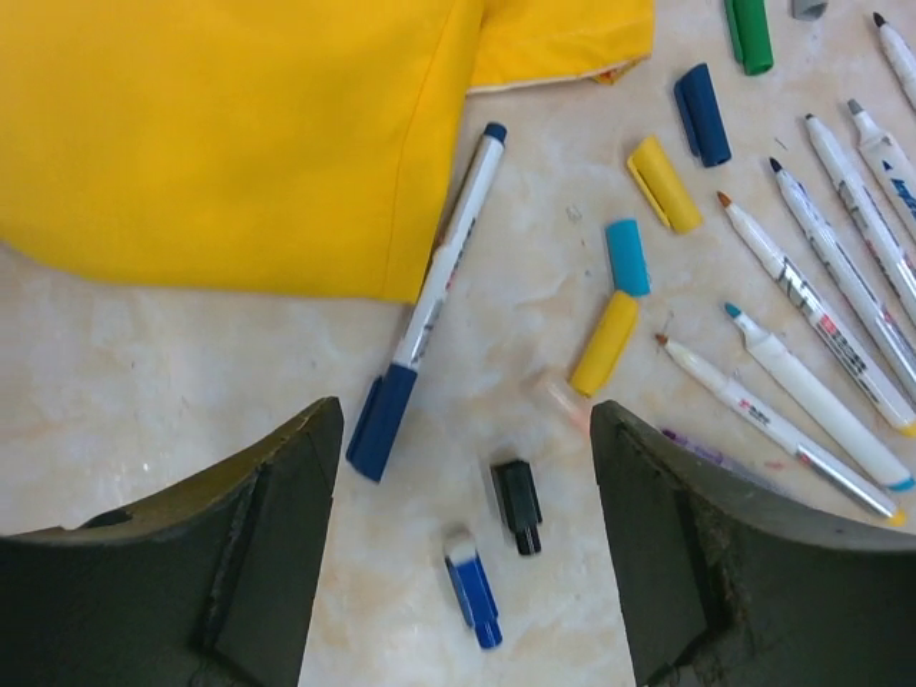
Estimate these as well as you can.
required lateral move for the white pen located at x=723, y=387 = right
left or right from the gripper to the blue cap located at x=390, y=394 = left
the blue cap located at x=390, y=394 forward offset from the jaw tips along the tool axis (inches) = 1.2
remaining stroke from the gripper tips to the white pen located at x=723, y=387 (inches) = 2.0
